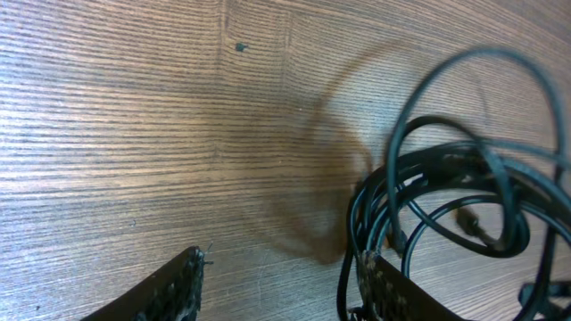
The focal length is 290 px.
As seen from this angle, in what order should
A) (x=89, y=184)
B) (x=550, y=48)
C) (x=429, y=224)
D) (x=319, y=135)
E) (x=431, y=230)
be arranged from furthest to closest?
1. (x=550, y=48)
2. (x=431, y=230)
3. (x=429, y=224)
4. (x=319, y=135)
5. (x=89, y=184)

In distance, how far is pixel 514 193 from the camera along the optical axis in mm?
163

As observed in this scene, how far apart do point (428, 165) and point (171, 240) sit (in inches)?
6.23

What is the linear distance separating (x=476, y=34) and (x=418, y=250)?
0.617ft

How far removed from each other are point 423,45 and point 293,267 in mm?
182

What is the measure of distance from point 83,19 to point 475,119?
290 mm

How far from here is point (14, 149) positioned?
0.371 feet

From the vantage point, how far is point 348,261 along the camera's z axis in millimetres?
206

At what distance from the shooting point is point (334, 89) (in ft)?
0.590

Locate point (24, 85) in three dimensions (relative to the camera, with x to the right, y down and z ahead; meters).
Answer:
(-0.102, -0.030, 0.111)

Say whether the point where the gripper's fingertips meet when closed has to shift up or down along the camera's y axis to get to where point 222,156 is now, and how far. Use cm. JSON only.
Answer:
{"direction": "up", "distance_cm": 3.6}

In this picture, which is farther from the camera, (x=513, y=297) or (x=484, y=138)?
(x=513, y=297)

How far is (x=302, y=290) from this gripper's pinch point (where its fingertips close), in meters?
0.114

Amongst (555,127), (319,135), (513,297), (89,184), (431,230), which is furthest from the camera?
(513,297)

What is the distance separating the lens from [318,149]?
0.181 metres

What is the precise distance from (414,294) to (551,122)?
390 mm

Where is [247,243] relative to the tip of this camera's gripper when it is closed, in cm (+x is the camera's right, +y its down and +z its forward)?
(-2.2, 1.4, 7.4)

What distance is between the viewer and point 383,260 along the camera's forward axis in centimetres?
8.2

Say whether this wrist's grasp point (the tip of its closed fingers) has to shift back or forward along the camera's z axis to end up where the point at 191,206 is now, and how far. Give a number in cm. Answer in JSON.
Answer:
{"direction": "forward", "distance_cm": 5.5}

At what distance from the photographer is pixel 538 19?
278mm

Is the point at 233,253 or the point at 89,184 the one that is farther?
the point at 233,253

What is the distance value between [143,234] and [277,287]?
0.294ft

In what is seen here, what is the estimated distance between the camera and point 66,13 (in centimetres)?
11.4

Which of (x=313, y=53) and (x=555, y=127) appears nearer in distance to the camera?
(x=313, y=53)

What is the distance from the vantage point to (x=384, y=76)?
19.7 cm

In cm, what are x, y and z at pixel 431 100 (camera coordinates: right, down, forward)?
(11.3, -4.8, 22.4)

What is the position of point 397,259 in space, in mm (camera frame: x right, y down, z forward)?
(91, 80, 236)
